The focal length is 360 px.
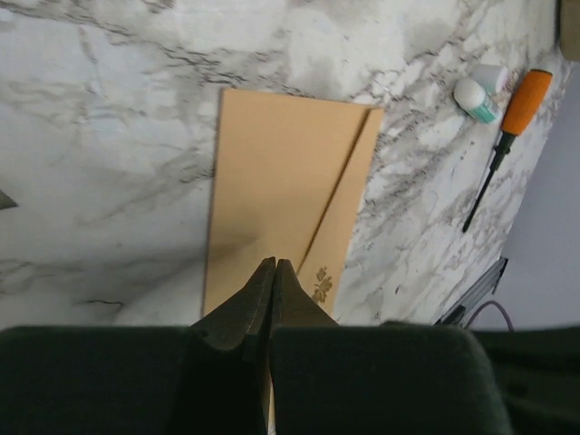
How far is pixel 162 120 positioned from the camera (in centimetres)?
11.7

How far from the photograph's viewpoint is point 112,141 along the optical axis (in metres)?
0.108

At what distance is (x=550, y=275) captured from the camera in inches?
26.95

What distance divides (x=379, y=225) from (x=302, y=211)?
9.5 centimetres

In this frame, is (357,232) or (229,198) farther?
(357,232)

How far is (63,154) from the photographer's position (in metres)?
0.100

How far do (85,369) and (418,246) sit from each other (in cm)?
33.8

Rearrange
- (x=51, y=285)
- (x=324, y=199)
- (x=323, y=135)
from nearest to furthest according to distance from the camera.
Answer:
(x=51, y=285) < (x=323, y=135) < (x=324, y=199)

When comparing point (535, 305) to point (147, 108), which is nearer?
point (147, 108)

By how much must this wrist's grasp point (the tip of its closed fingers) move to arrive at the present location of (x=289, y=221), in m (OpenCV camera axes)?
(0.005, -0.019, 0.034)

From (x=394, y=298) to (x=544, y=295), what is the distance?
541mm

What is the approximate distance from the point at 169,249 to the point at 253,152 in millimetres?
52

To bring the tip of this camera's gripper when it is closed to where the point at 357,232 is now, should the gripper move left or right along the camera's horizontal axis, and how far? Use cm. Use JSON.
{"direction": "right", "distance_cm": 5.1}

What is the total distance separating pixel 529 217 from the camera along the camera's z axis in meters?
0.679

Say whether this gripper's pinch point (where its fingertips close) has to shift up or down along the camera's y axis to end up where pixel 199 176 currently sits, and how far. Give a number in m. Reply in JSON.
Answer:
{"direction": "up", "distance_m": 0.036}

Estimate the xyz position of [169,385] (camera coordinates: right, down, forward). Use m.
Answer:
(-0.011, 0.015, 0.032)

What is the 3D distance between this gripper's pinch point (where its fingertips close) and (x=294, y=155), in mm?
54

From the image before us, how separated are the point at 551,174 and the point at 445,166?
0.462 metres

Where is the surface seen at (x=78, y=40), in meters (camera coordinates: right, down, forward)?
(-0.057, -0.048, 0.093)

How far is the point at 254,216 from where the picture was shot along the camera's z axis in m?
0.164

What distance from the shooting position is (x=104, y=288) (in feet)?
0.409

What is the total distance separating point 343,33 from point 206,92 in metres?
0.077

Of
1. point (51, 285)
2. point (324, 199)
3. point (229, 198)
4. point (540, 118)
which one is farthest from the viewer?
point (540, 118)

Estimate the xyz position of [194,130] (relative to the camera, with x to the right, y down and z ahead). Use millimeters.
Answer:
(-35, -33, 127)

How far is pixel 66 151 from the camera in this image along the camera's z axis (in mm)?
100

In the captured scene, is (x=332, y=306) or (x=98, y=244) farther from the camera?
(x=332, y=306)

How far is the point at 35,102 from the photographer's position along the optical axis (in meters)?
0.091
